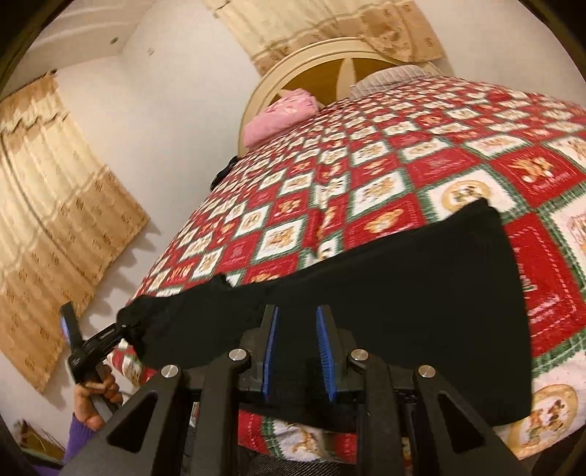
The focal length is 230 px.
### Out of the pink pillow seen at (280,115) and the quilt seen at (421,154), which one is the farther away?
The pink pillow

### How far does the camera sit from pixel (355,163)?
1.4 ft

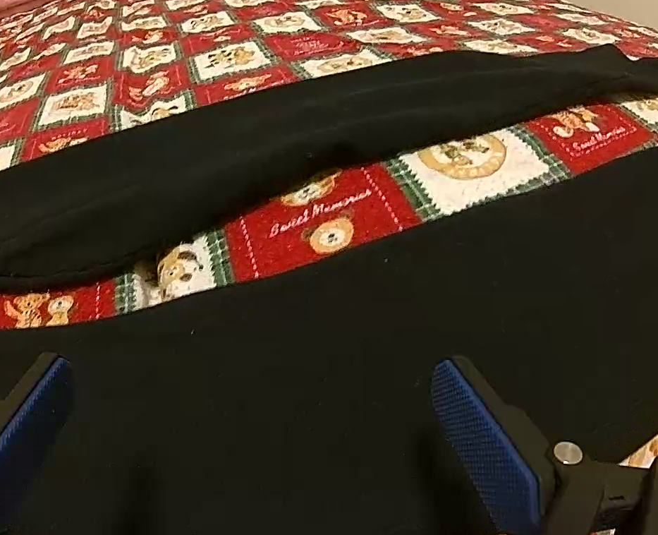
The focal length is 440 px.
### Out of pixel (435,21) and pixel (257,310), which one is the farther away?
Pixel (435,21)

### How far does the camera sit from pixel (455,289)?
0.6 ft

